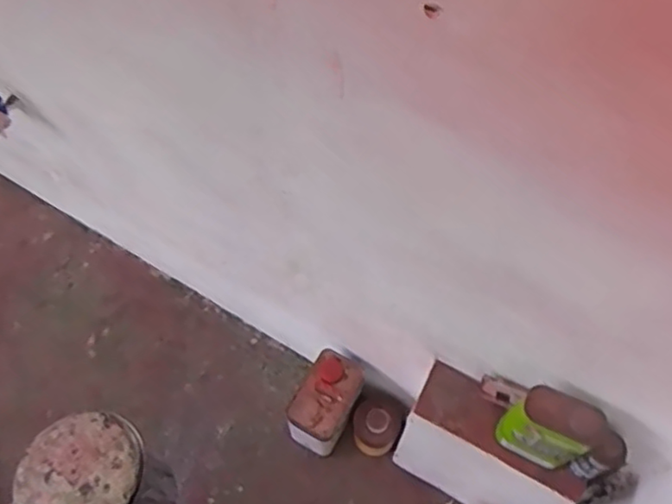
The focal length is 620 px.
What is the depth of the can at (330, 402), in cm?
138.1
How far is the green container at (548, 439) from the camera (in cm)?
95.3
